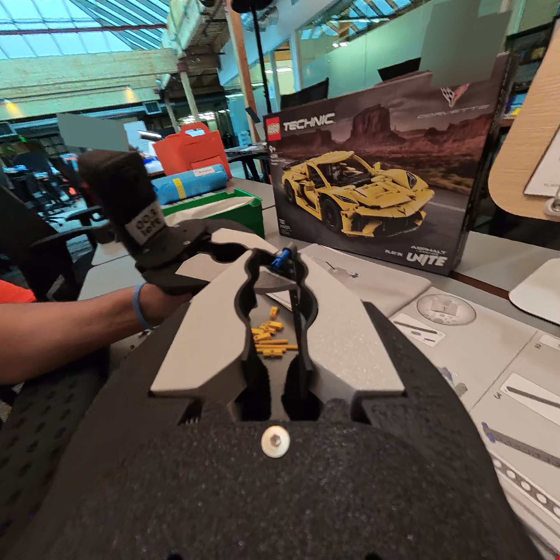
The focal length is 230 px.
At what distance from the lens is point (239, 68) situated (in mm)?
4322

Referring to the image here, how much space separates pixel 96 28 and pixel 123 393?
7.550 m

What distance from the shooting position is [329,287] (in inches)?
4.04

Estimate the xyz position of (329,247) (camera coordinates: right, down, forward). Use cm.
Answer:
(10.9, -7.2, 51.7)

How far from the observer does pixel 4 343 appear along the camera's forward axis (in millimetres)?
282

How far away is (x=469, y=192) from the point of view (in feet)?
0.997

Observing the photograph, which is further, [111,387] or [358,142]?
[358,142]

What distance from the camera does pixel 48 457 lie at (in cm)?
22.0

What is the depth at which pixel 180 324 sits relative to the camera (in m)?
0.084

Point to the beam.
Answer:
(295, 303)

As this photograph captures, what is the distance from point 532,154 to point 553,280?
187mm

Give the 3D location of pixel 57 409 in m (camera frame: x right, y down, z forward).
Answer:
(-0.248, 0.145, 0.262)

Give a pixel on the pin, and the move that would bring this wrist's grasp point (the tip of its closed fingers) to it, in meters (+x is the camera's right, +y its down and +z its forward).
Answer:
(278, 260), offset (0.000, 0.003, -0.001)

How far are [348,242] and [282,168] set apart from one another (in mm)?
214

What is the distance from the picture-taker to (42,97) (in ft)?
15.252

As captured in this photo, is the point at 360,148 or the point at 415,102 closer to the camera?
the point at 415,102

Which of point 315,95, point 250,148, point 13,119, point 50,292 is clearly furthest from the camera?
point 13,119

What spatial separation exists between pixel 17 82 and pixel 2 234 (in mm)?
6180

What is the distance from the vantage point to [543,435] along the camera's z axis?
7.34 inches
